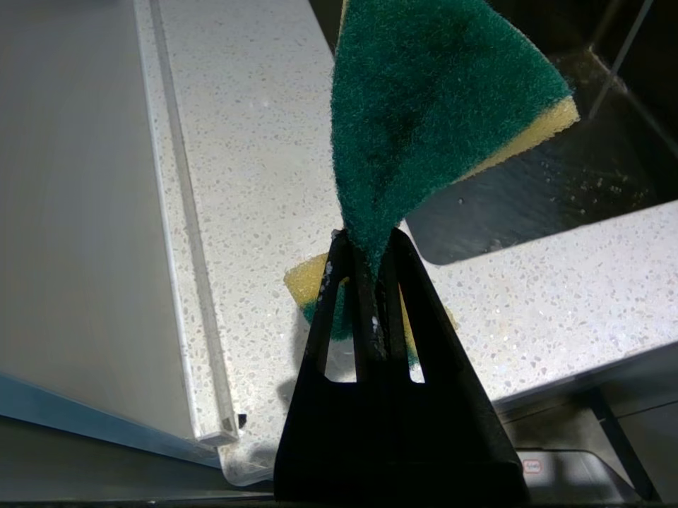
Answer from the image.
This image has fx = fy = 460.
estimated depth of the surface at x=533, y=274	13.7 inches
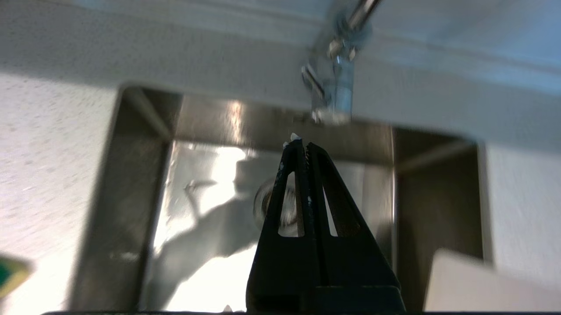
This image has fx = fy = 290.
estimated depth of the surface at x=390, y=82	18.0 inches
